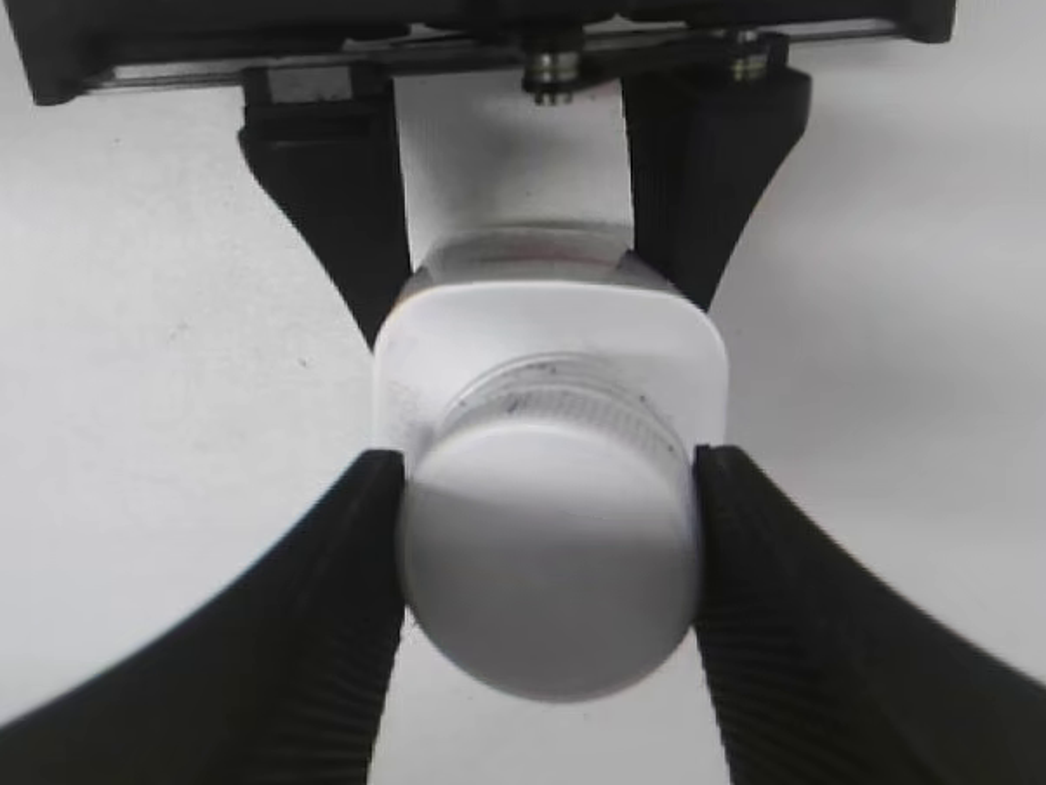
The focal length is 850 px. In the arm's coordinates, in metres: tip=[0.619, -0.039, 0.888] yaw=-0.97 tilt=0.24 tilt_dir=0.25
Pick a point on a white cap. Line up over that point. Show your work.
White cap: pixel (548, 568)
Spot straight below the gripper: (551, 515)
Offset right in the picture ≈ -0.004 m
Offset up in the picture ≈ 0.005 m (as if seen from straight overhead; perspective puts the point's pixel below the landing spot)
Picture right, in the arm's axes = (cos(yaw), sin(yaw)) = (cos(-0.97), sin(-0.97)) = (0.565, -0.825)
Picture up, in the arm's axes = (-sin(yaw), cos(yaw)) = (0.825, 0.565)
Move = offset right × picture right + offset up × picture up = -0.004 × (0.565, -0.825) + 0.005 × (0.825, 0.565) = (0.002, 0.006) m
New position = tip + move = (0.619, -0.039) + (0.002, 0.006) = (0.621, -0.033) m
Distance to move = √(0.002² + 0.006²) = 0.006 m
Lined up before the move (within 0.02 m)? 0.006 < 0.02, so yes
